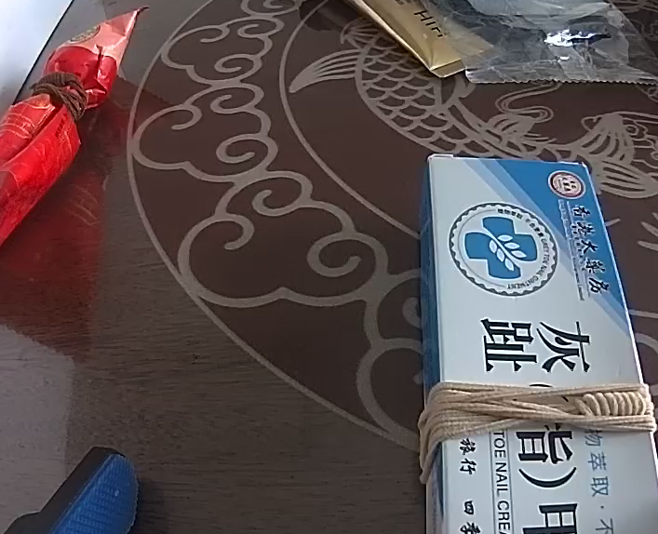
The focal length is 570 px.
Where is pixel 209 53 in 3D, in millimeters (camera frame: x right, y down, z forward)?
(-48, -84, 212)

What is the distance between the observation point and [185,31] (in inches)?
8.89

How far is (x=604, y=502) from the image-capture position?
0.081 meters

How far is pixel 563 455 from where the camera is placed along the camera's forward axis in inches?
3.39

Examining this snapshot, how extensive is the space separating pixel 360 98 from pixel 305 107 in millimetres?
19

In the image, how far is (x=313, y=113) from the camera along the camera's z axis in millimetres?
183

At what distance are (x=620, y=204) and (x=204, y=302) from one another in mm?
120

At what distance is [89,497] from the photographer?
89 mm

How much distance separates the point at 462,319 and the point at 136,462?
76mm

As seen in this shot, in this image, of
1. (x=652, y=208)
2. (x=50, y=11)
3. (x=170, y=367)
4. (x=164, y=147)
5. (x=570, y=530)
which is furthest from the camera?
(x=50, y=11)

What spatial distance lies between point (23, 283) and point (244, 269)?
67 millimetres

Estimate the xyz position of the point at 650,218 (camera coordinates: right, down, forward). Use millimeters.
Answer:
(94, -15, 149)

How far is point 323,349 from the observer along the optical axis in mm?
130

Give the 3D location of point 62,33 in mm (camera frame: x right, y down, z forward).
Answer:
(-131, -114, 242)

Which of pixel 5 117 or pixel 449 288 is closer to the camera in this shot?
pixel 449 288

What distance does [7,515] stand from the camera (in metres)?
0.108

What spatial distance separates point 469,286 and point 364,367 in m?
0.033

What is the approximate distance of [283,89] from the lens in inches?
7.55

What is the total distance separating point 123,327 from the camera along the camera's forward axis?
0.449ft

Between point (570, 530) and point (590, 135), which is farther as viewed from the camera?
point (590, 135)

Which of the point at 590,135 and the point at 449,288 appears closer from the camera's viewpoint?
the point at 449,288

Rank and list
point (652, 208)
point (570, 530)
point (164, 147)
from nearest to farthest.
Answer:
point (570, 530) → point (652, 208) → point (164, 147)

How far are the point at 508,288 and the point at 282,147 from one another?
0.092 m
